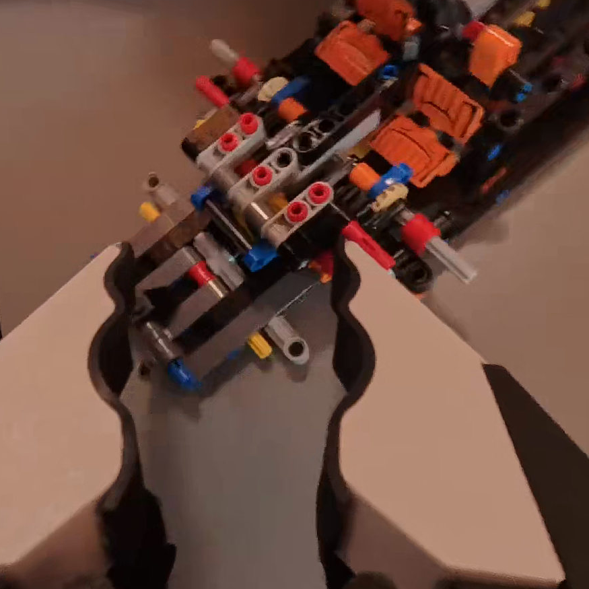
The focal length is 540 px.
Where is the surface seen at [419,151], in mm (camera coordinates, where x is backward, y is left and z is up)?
(-165, -35, 42)

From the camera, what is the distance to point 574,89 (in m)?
0.178

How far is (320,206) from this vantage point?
15.4 cm

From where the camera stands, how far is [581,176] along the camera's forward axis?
0.595ft

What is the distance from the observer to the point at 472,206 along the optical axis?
0.174m

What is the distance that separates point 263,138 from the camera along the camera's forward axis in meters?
0.169

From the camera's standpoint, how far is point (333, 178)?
16.1 cm

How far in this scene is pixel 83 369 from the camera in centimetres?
8.6

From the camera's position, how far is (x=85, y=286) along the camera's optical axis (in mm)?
106

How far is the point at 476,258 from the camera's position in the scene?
177 millimetres

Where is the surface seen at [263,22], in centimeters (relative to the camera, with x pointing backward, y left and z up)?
(-22.2, 1.4, 11.1)
